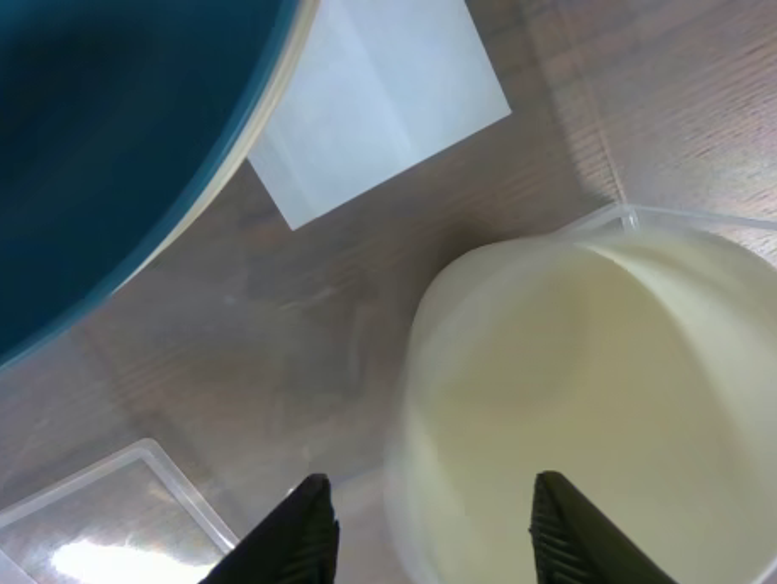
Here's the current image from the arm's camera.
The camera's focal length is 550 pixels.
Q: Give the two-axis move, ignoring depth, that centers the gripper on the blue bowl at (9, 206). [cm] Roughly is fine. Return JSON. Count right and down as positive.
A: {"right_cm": -8, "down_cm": -4}
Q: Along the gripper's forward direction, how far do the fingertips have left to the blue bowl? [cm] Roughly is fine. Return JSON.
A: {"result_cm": 3}
